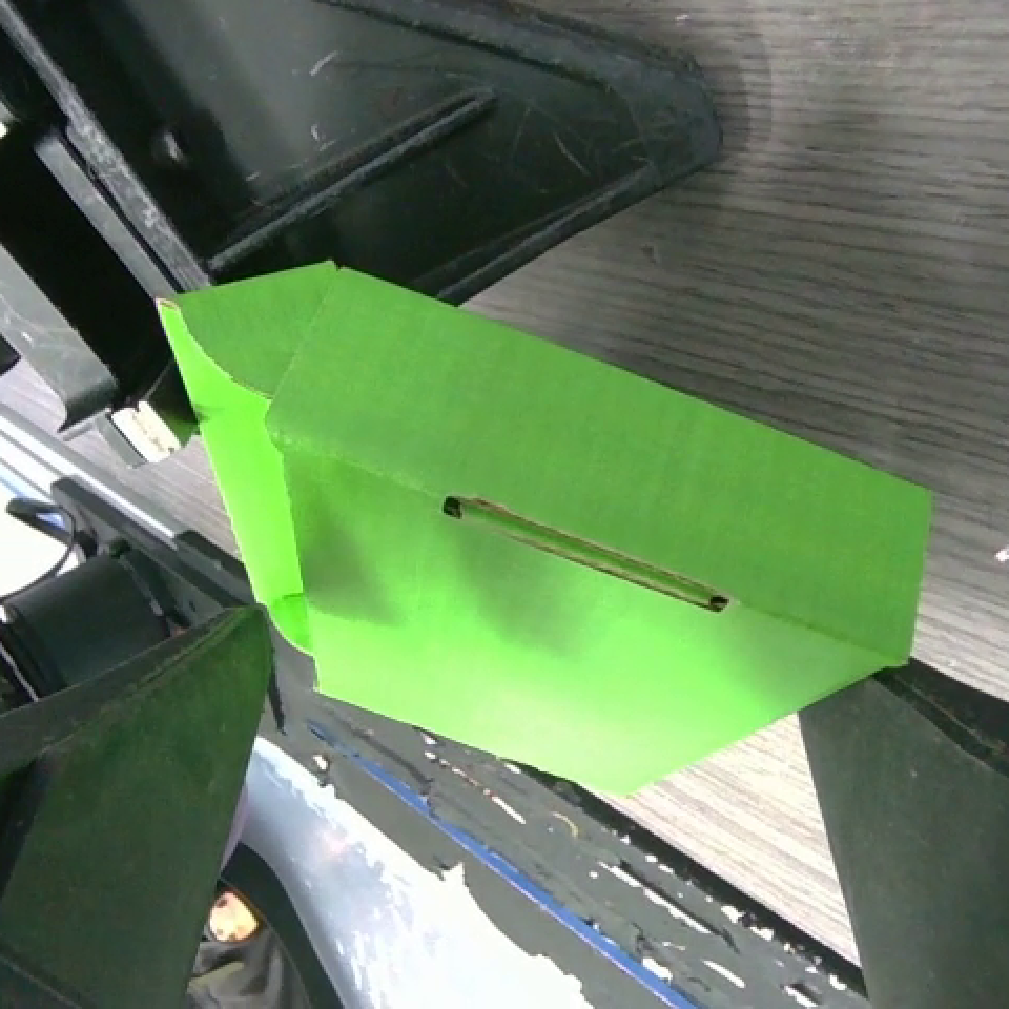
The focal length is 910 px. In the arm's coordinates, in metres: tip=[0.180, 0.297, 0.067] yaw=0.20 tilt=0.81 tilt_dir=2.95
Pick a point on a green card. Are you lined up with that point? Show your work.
Green card: pixel (581, 572)
Spot straight below the gripper: (523, 626)
Gap right in the picture ≈ 0.024 m
Gap up in the picture ≈ 0.033 m
Picture right, in the arm's axes = (cos(yaw), sin(yaw)) = (cos(0.20), sin(0.20)) = (0.980, 0.199)
Picture up, in the arm's axes = (-sin(yaw), cos(yaw)) = (-0.199, 0.980)
Move = gap right · picture right + gap up · picture up = 0.024 · (0.980, 0.199) + 0.033 · (-0.199, 0.980) = (0.017, 0.037) m
New position = tip + move = (0.180, 0.297) + (0.017, 0.037) = (0.197, 0.334) m
Length of the move = √(0.017² + 0.037²) = 0.041 m
Lined up (within 0.02 m)? 0.041 ≥ 0.02, so no
